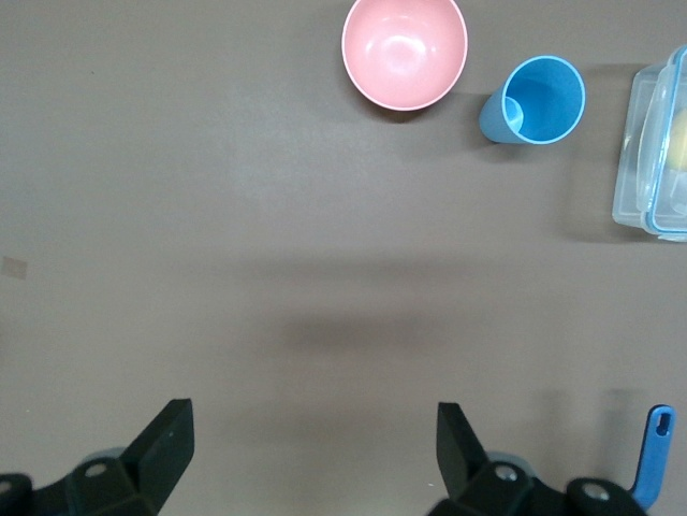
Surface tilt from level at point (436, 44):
39°
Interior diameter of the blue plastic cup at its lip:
7.6 centimeters
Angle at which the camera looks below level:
81°
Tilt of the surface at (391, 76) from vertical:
81°
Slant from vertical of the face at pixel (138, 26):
90°
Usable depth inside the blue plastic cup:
10.0 centimeters
